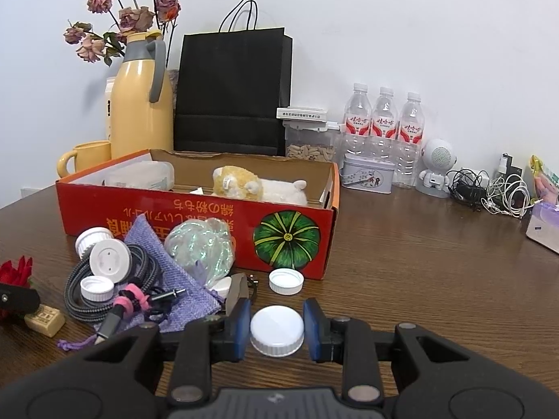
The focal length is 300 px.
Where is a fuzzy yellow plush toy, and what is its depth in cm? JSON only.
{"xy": [235, 182], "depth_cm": 32.3}
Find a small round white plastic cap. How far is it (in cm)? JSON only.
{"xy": [275, 327], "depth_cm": 12.2}
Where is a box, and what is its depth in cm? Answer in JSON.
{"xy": [271, 235], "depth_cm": 26.5}
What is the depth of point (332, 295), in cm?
25.8
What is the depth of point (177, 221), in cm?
27.5
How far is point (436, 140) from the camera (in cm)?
59.5
